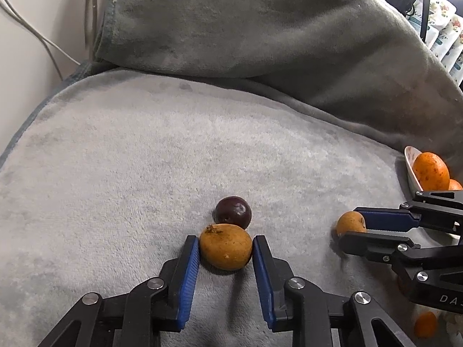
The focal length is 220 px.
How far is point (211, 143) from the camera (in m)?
0.18
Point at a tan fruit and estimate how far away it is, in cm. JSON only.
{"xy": [225, 247], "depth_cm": 10.9}
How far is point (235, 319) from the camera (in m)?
0.10
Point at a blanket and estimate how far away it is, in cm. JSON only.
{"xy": [105, 169], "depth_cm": 13.7}
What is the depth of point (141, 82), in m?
0.21
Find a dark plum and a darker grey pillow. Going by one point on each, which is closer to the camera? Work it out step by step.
Dark plum: at (233, 212), depth ≈ 13.2 cm
Darker grey pillow: at (248, 19), depth ≈ 18.4 cm
Comparison: 13.2 < 18.4
Answer: dark plum
